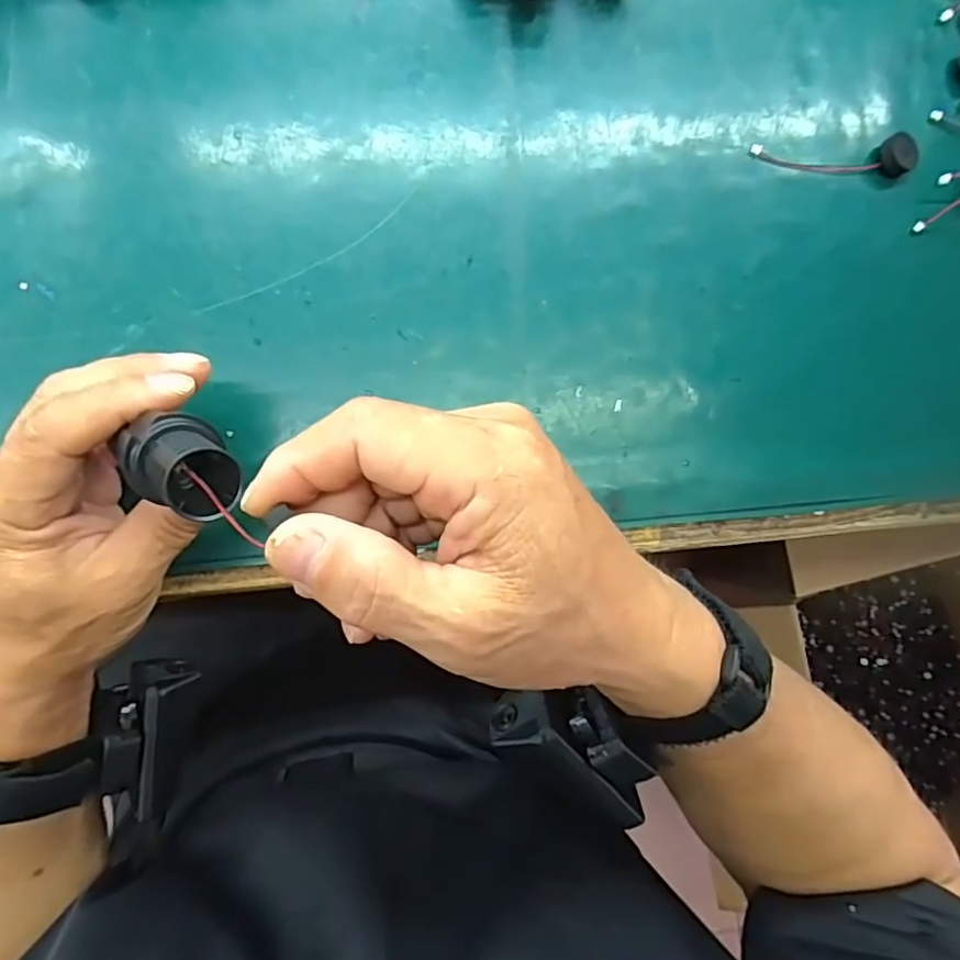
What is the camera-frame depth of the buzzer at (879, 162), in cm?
34.7
